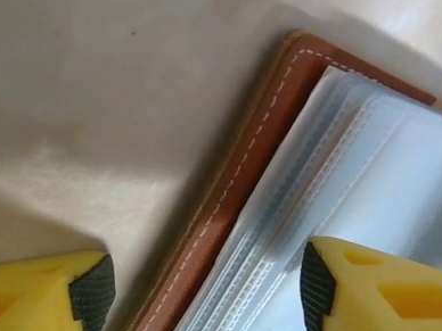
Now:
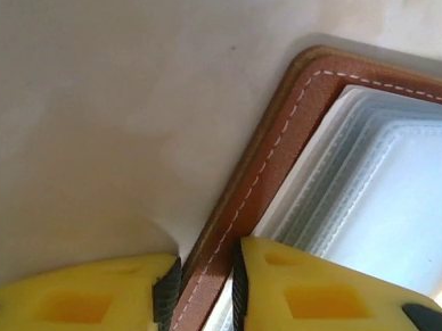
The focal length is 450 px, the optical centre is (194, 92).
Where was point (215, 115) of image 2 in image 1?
[127, 101]
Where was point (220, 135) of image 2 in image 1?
[136, 122]
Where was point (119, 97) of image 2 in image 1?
[22, 86]
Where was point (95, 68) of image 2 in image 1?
out of view
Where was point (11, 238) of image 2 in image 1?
out of view
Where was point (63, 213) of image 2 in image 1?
out of view
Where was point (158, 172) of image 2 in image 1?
[78, 162]
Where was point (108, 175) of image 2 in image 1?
[25, 168]
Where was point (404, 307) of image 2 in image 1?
on the gripper
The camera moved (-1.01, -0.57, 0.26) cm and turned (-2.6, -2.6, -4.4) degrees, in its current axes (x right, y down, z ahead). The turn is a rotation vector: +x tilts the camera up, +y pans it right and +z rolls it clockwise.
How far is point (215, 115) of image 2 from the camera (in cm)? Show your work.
In image 1: (127, 101)
Lens distortion: small
Corrected for the turn = (127, 101) rotated by (2.6, 2.6, 4.4) degrees = (148, 76)
Disparity in x = 148 - 215 = -67 px
Pixels from centre = 148 - 194 = -46 px
Depth = (focal length · move right - pixels from centre · move ahead) / disparity = (450 · (-1.01) - (-46) · 0.26) / (-67) = (-454.5 - (-11.96)) / (-67) = -442.54 / (-67) = 6.6 cm
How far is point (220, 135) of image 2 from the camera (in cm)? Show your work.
In image 1: (136, 122)
Lens distortion: small
Corrected for the turn = (136, 122) rotated by (2.6, 2.6, 4.4) degrees = (155, 98)
Disparity in x = 155 - 220 = -65 px
Pixels from centre = 155 - 194 = -39 px
Depth = (focal length · move right - pixels from centre · move ahead) / disparity = (450 · (-1.01) - (-39) · 0.26) / (-65) = (-454.5 - (-10.14)) / (-65) = -444.36 / (-65) = 6.8 cm
